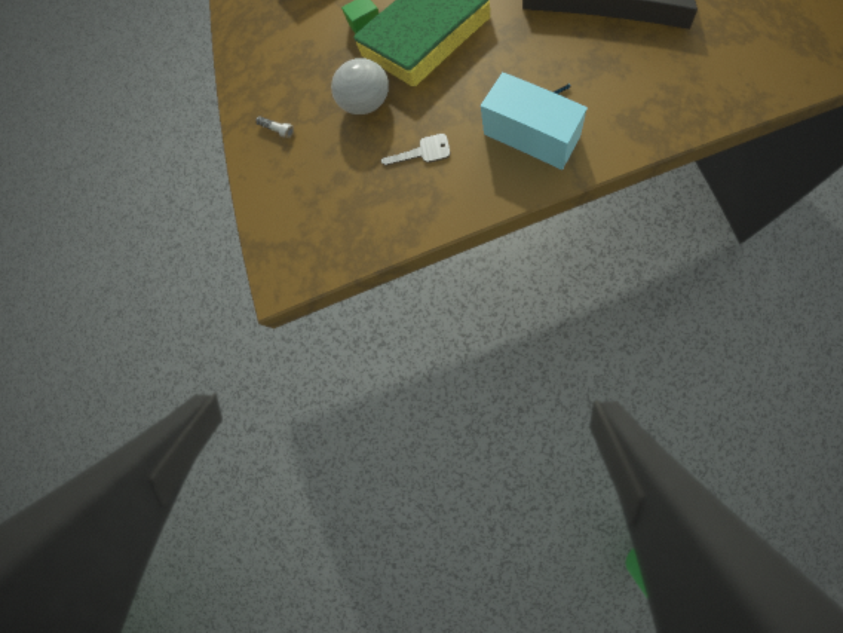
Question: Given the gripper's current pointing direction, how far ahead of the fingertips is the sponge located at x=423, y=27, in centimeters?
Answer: 32.9

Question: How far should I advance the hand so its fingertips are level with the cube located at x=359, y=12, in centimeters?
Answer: 35.5

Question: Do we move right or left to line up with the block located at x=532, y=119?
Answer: right

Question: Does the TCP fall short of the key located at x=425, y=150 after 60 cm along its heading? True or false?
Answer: False.

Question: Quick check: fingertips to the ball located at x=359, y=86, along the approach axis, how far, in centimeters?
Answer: 28.8

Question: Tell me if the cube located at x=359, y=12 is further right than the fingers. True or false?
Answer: False.

